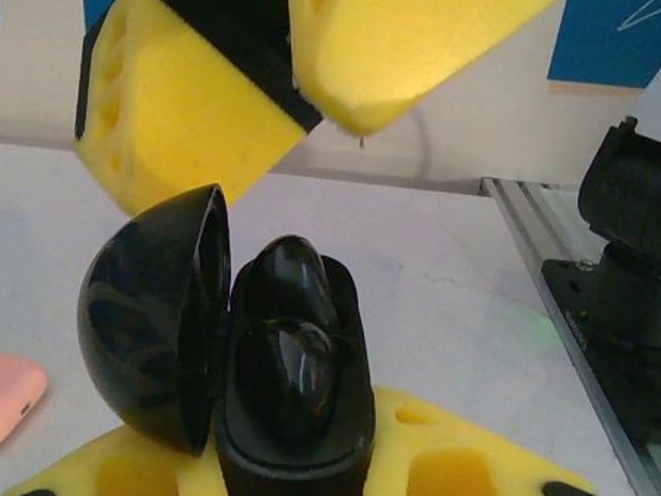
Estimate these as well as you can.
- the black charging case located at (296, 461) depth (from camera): 2.6 inches
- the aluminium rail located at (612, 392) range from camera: 14.8 inches
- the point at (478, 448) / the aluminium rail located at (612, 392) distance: 13.7 inches
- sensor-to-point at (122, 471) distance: 2.7 inches
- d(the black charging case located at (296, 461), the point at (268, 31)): 4.8 inches
